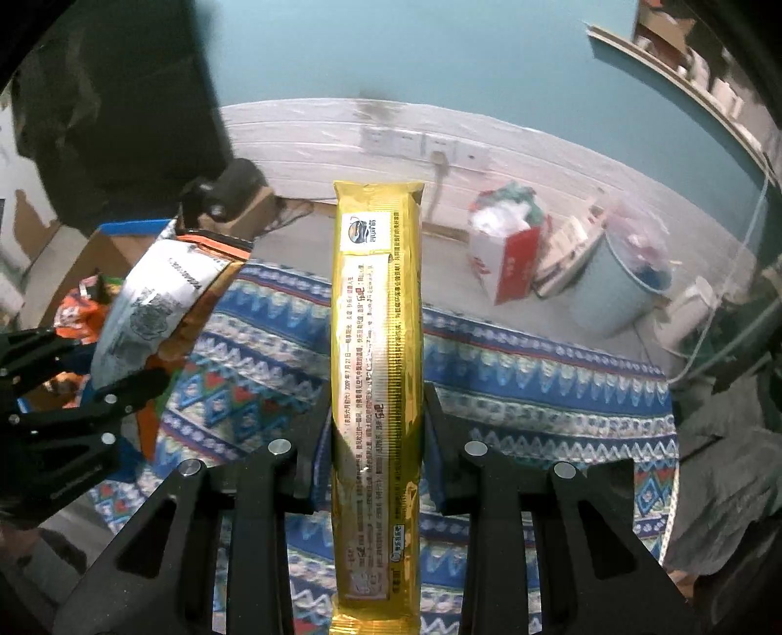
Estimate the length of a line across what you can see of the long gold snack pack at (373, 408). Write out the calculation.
Physical size ~ 2.9 cm
Endpoints: (332, 408), (422, 408)
Apparent size = 422 - 332 = 90 px
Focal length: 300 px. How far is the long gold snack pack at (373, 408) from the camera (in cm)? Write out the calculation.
Distance from the camera = focal length * physical size / apparent size = 300 * 2.9 / 90 = 9.7 cm
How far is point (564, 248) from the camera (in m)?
0.661
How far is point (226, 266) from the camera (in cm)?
13.5
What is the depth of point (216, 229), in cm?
83.6
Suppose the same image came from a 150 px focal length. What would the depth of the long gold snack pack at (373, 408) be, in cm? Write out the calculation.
Distance from the camera = focal length * physical size / apparent size = 150 * 2.9 / 90 = 4.8 cm
